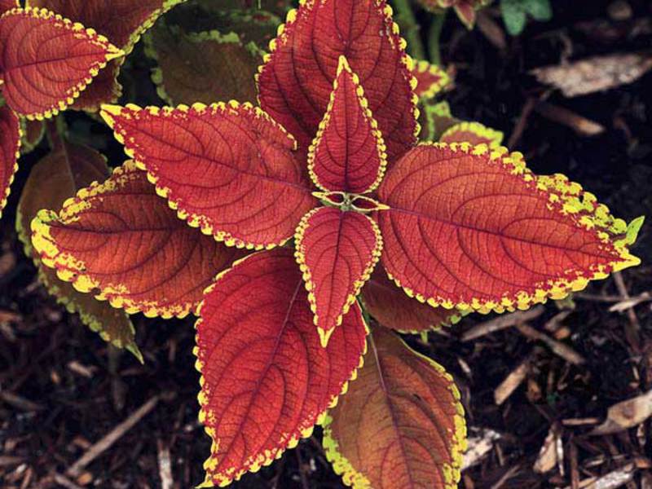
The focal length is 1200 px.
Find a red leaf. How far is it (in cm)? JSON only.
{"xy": [493, 229], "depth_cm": 33.8}
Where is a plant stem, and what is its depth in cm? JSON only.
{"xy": [436, 38], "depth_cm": 48.2}
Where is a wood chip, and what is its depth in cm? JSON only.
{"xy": [502, 323], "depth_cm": 45.5}
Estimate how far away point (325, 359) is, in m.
0.346
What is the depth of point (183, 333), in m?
0.467
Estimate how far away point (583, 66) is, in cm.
49.5
